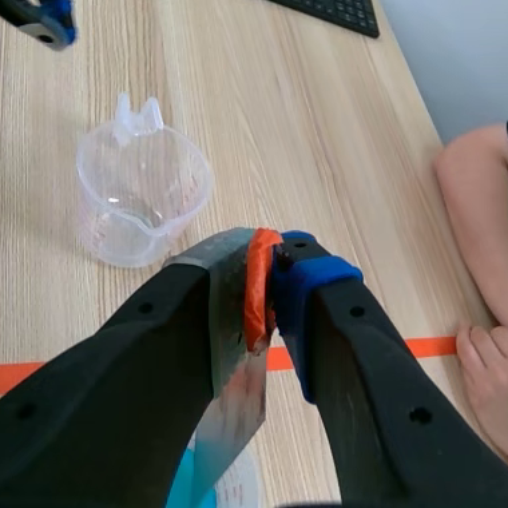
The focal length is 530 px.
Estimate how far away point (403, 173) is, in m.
0.662
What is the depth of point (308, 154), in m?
0.594
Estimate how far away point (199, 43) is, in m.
0.601
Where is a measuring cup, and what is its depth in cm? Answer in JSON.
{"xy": [146, 179], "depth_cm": 43.9}
